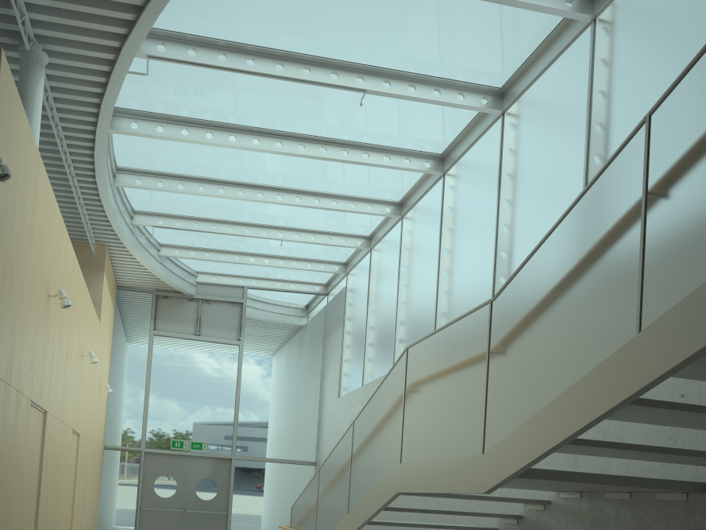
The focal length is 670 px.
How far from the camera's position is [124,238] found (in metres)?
12.0

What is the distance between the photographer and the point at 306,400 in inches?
617

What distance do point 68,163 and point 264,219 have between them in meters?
3.93

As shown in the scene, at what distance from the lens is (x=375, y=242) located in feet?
43.2

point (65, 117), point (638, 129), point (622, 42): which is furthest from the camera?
point (65, 117)

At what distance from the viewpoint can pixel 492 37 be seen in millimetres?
7853

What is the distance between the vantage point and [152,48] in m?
7.75

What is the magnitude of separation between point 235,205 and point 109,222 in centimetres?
205

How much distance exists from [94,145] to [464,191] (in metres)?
4.60

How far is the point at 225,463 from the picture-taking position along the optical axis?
14.7 meters

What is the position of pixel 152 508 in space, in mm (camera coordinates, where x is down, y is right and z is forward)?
(5134, -4389, 13882)

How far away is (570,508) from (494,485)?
7.16 ft

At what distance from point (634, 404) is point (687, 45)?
361 cm

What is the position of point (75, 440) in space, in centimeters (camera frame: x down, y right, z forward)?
(248, -408, 960)

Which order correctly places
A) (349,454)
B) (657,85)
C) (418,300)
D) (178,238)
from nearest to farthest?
(657,85) < (349,454) < (418,300) < (178,238)

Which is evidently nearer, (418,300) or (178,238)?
(418,300)

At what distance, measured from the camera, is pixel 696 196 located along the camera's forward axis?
9.51ft

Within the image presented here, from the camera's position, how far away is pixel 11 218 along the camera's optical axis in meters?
5.30

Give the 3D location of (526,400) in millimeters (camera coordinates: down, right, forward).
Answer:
(741, 984, 3789)

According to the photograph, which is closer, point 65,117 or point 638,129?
point 638,129

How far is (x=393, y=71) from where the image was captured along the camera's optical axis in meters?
8.38

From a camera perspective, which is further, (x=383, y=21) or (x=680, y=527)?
(x=383, y=21)

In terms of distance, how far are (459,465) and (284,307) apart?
39.6 ft
